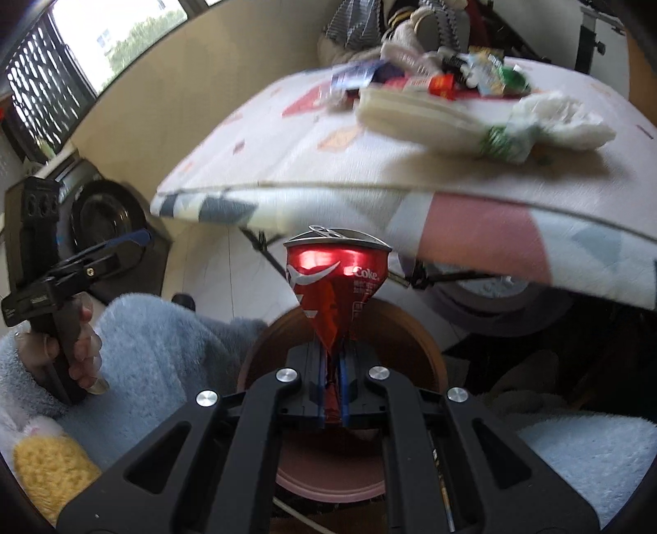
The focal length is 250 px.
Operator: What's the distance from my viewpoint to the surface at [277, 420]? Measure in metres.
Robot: Depth: 0.063 metres.
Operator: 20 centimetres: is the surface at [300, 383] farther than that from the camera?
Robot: no
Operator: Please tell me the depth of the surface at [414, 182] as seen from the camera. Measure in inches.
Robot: The surface at [414, 182] sits about 6.5 inches away.
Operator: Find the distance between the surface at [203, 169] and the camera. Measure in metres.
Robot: Roughly 0.365 metres from the viewpoint.
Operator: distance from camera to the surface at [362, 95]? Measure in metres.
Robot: Looks like 0.158 metres.
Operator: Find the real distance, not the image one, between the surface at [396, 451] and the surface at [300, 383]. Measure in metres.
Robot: The distance is about 0.041 metres.
